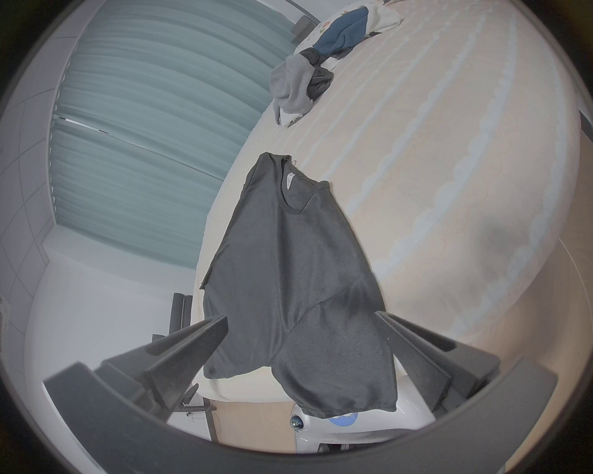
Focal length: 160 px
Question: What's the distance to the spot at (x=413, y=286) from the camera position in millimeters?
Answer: 100mm

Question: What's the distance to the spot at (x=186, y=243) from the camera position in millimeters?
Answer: 1962mm

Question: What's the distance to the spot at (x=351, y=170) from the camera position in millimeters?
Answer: 182mm

